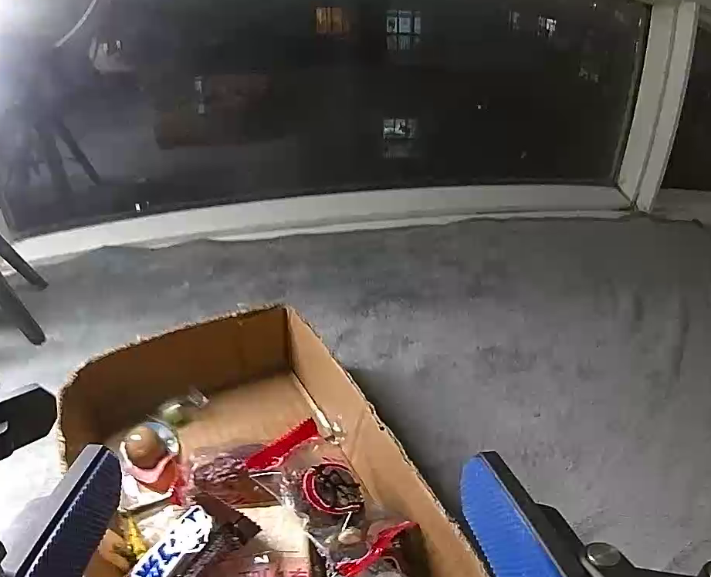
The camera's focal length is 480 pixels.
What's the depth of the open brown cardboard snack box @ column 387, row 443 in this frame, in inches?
10
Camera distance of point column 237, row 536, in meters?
0.21
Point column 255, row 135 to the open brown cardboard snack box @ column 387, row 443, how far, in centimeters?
33
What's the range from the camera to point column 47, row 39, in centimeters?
34
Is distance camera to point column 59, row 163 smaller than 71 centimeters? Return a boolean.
True
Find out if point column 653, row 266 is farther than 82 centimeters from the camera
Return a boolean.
False
